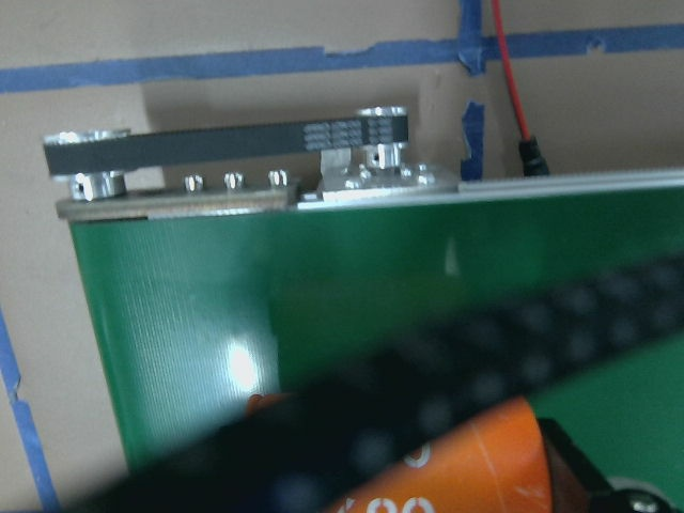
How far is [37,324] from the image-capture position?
0.883ft

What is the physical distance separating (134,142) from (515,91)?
161mm

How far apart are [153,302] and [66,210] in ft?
0.140

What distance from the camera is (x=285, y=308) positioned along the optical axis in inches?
7.20

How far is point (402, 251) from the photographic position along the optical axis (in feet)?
0.583

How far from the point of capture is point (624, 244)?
18.1cm

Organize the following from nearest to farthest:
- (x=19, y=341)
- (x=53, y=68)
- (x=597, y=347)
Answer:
(x=597, y=347), (x=53, y=68), (x=19, y=341)

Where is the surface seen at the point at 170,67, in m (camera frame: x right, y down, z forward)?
(-0.080, -0.084, 0.222)

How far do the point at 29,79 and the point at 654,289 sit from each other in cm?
27.0

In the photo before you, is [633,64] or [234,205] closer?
[234,205]

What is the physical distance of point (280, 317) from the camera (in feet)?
0.603

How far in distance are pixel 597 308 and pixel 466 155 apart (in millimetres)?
99

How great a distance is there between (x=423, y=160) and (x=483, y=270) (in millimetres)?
78

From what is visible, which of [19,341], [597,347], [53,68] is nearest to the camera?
[597,347]

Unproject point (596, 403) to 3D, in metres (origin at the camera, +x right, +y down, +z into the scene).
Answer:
(0.097, 0.057, 0.196)

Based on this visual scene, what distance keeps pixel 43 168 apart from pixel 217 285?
12.8 cm

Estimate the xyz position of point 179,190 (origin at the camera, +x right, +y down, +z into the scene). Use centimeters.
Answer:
(-6.2, -2.4, 18.1)

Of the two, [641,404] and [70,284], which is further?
[70,284]

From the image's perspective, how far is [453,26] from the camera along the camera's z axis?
21.7cm

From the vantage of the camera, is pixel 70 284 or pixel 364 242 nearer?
pixel 364 242

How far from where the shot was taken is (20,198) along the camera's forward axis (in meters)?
0.244

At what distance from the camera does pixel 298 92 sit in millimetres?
227

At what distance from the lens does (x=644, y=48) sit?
220mm
